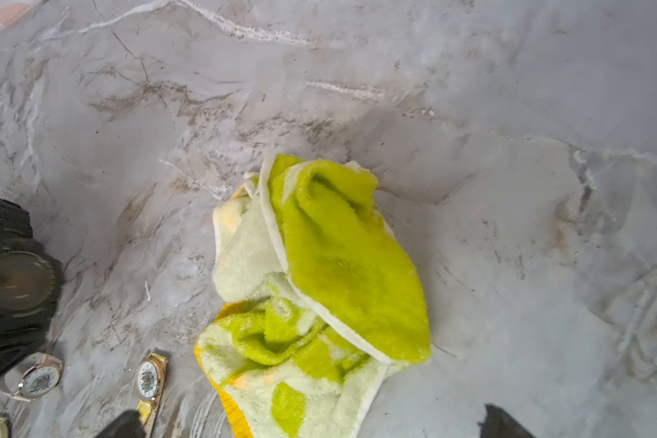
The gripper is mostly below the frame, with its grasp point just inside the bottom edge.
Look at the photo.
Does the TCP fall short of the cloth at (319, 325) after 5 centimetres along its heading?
yep
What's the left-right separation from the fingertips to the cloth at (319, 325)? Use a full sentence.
The lateral offset of the cloth at (319, 325) from the gripper fingertips is 0.2 centimetres to the right.
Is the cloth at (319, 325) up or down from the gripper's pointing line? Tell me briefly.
Move down.
